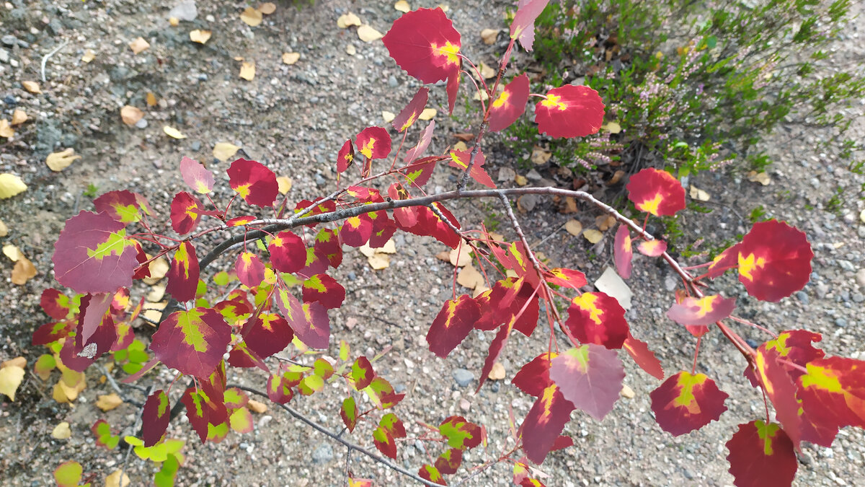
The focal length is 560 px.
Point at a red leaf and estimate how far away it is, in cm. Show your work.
Pixel: (94, 254)
Opposite edges: (60, 235), (131, 275)
Size in pixels = √((131 − 60)² + (275 − 235)²) = 81 px
Physical size ≈ 5.5 cm
Distance from the camera = focal length × physical size ÷ size in pixels = 560 × 5.5 ÷ 81 = 38.0 cm
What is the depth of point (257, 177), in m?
0.468
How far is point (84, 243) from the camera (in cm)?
37.4
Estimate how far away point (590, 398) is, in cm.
31.4
